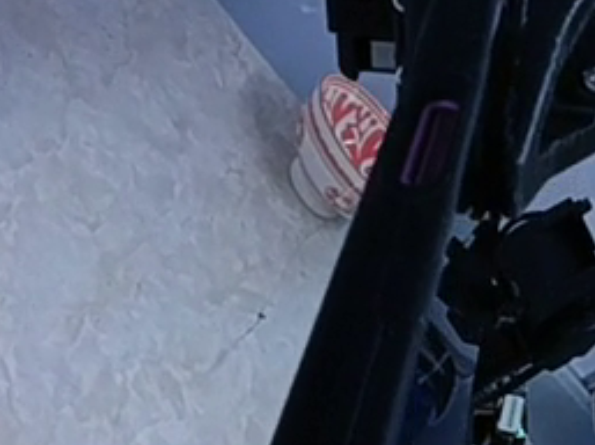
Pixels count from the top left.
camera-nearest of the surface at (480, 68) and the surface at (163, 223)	the surface at (480, 68)
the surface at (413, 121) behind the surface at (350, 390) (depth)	3 centimeters
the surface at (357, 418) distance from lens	8 centimeters
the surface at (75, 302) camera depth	35 centimeters
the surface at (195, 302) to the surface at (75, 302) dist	8 centimeters
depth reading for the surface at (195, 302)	41 centimeters
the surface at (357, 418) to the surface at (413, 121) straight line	5 centimeters
